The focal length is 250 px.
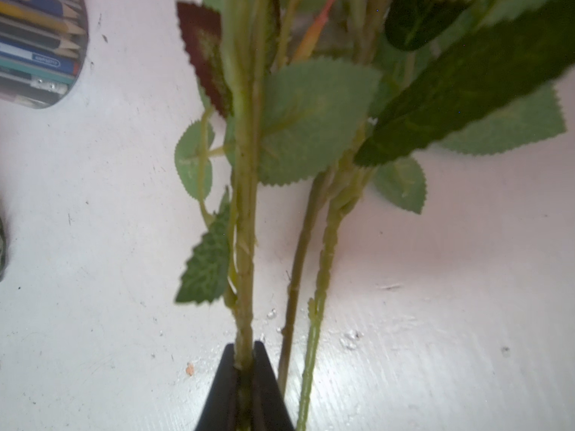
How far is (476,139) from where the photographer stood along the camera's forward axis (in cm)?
10.5

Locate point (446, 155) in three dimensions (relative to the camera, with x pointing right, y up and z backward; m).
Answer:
(0.064, 0.023, -0.117)

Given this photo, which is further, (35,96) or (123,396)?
(123,396)

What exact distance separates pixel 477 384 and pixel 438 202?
0.07m

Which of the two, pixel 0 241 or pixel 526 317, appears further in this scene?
pixel 0 241

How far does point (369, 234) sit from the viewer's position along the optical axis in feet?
0.41

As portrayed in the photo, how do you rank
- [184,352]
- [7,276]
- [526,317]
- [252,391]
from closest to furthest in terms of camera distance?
[252,391], [526,317], [184,352], [7,276]

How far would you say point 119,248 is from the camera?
0.15 meters

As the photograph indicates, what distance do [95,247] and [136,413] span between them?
108mm

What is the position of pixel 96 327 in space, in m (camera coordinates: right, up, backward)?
(-0.132, -0.072, -0.158)

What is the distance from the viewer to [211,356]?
0.475 feet

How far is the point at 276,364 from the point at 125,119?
0.16 m

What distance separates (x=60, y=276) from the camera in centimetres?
16.0

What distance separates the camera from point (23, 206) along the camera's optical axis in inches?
6.33

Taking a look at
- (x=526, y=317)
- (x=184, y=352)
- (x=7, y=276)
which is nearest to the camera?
(x=526, y=317)

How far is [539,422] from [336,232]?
0.10 metres

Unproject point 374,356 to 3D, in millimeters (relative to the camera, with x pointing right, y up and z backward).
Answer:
(40, -62, -130)

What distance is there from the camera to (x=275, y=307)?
13.6cm

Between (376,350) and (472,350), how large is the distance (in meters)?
0.04

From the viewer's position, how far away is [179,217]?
0.458ft

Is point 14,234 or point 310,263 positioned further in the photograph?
point 14,234

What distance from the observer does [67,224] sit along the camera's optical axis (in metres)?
0.15

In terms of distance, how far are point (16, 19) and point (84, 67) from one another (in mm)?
37
